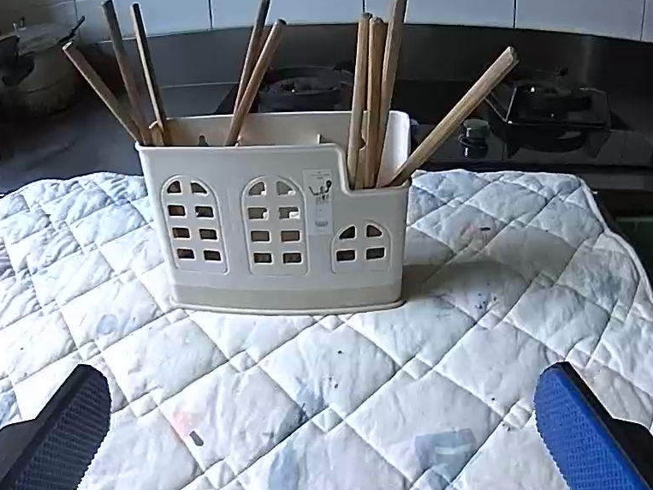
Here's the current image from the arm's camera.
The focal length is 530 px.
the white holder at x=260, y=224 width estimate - 7in
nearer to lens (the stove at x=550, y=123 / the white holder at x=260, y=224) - the white holder
